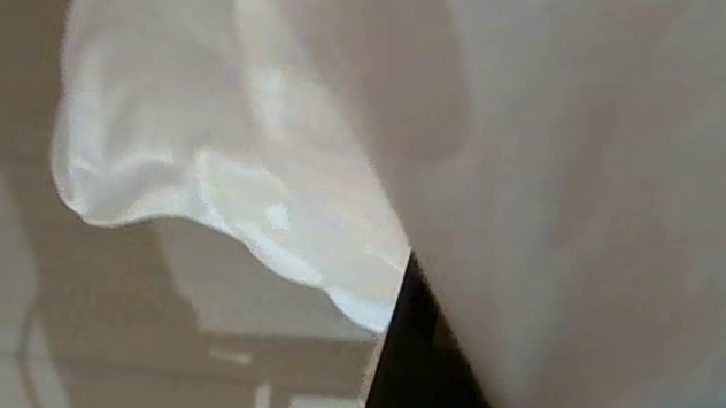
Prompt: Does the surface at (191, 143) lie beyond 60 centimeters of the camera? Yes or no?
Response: no

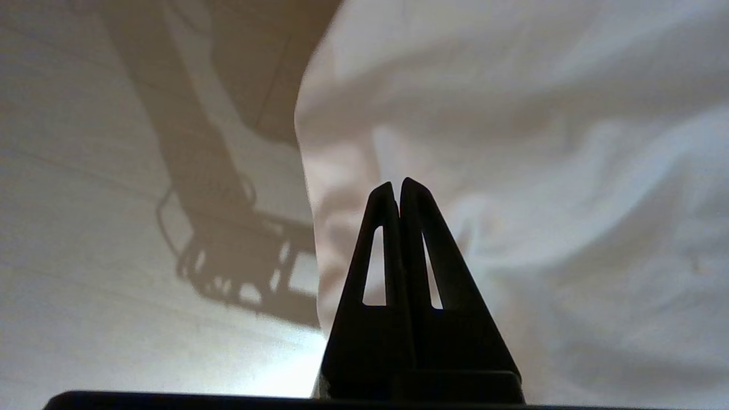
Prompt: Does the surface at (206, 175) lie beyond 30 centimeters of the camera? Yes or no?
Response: yes

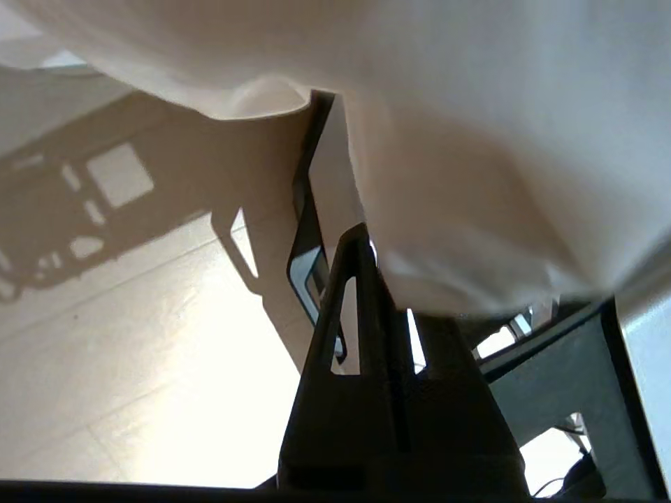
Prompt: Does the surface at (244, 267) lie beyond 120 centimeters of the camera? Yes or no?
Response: no

